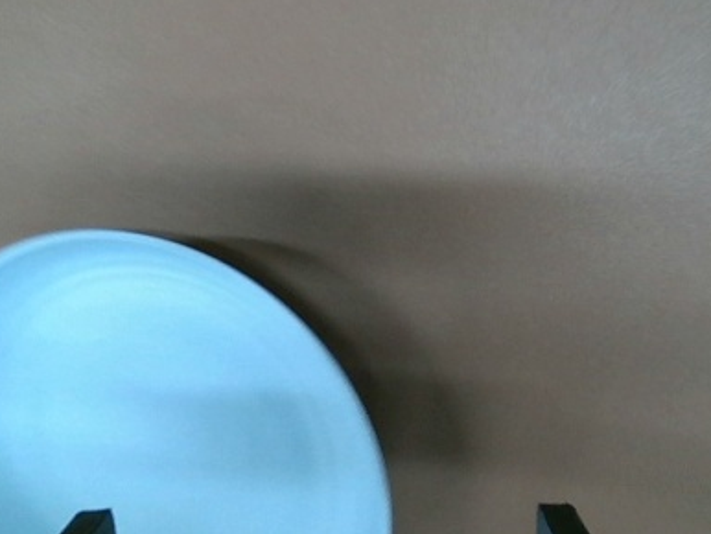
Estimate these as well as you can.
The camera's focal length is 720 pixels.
How far away does the spot at pixel (x=159, y=321) sit from the point where this was shot? A rough figure will do.
Answer: 11 inches
Now find how far the spot at pixel (x=41, y=479) is from the spot at pixel (x=201, y=164). A rough figure will do.
Answer: 6 inches
Please tell me the depth of the blue plate located at (x=131, y=461) as seen from the camera. A rough figure will do.
Answer: 11 inches
